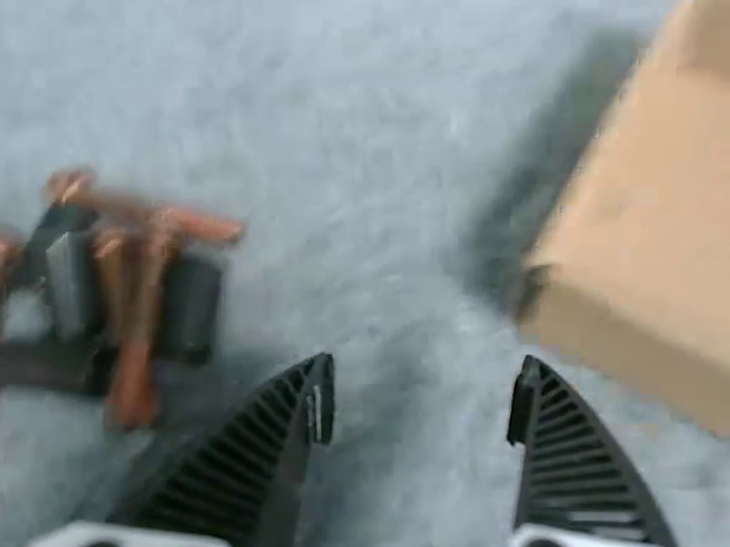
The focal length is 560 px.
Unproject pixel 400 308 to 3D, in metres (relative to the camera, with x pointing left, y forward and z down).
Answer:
(-0.012, 0.182, 0.011)

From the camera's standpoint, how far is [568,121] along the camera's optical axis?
223 millimetres

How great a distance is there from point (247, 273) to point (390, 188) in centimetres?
6.2

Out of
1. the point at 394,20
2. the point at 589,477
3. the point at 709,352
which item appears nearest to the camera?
the point at 589,477

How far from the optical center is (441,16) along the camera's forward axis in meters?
0.266

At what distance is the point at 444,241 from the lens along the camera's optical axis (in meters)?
0.196

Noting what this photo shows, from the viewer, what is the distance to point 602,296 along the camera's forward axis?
13.9cm

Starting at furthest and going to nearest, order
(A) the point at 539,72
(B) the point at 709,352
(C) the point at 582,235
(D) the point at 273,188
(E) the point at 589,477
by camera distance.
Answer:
(A) the point at 539,72 > (D) the point at 273,188 > (C) the point at 582,235 > (B) the point at 709,352 > (E) the point at 589,477

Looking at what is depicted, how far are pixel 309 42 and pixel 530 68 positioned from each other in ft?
0.336

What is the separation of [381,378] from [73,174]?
13.8cm

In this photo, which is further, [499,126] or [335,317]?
[499,126]

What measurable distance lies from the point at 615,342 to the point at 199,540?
0.115 meters

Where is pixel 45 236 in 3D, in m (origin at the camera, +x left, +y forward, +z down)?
(0.108, 0.192, -0.013)

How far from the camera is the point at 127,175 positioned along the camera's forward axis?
0.223 m

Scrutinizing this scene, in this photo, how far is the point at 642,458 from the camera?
0.152m

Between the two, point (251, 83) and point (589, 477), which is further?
point (251, 83)

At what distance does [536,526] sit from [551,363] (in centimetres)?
9.6

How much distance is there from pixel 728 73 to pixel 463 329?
16.0 cm

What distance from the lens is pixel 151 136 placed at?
0.235m

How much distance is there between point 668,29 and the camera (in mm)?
193

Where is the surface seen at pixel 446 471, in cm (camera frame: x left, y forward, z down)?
(-2.3, 15.4, 5.5)

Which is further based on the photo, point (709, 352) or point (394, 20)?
point (394, 20)

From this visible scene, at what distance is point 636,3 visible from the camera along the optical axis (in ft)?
0.860
